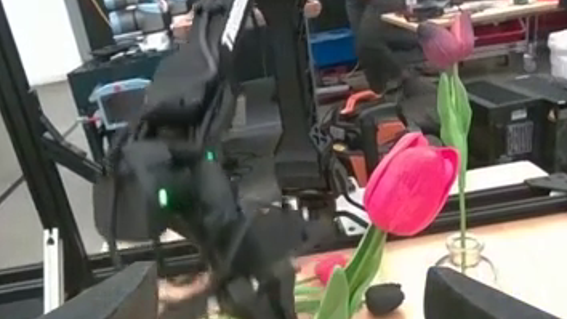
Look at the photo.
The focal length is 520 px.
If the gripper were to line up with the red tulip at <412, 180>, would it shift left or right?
right
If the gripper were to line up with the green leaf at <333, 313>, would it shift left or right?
right
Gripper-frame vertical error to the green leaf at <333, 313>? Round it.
down: 9 cm
